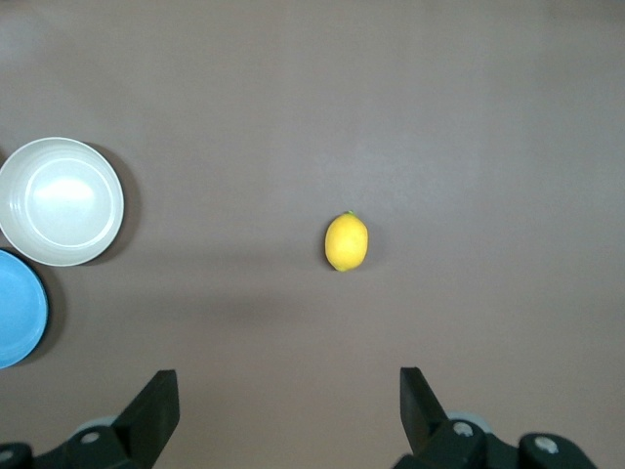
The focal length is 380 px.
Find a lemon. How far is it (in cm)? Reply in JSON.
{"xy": [348, 234], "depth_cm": 55.4}
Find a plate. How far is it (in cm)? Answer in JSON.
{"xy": [62, 195], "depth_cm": 59.0}
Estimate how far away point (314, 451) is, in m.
0.63
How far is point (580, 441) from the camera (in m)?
0.64
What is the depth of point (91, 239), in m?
0.59
